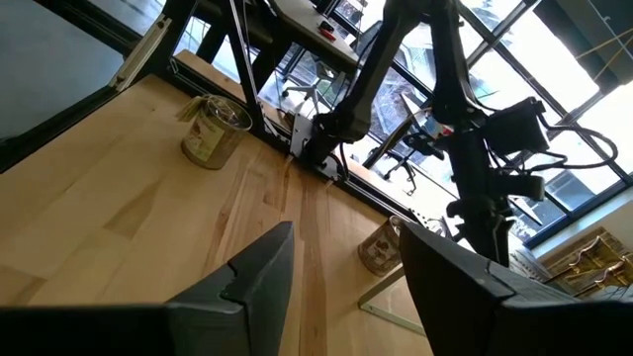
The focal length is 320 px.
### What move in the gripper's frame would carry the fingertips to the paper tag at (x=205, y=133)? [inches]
left 7.3 / down 2.0 / forward 14.6

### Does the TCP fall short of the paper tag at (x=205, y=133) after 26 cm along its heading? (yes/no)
Yes.

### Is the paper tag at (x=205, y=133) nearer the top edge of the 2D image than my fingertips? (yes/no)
Yes.

